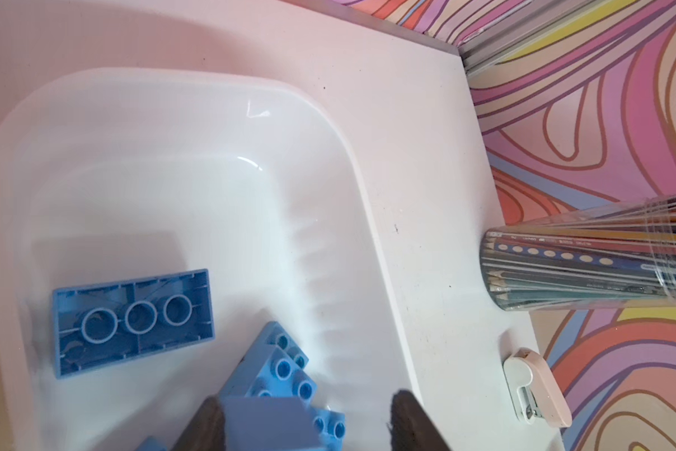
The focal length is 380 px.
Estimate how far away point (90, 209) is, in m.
0.18
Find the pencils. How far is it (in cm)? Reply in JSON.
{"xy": [606, 259], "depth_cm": 31.3}
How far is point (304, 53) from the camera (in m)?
0.30
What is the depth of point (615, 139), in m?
0.42
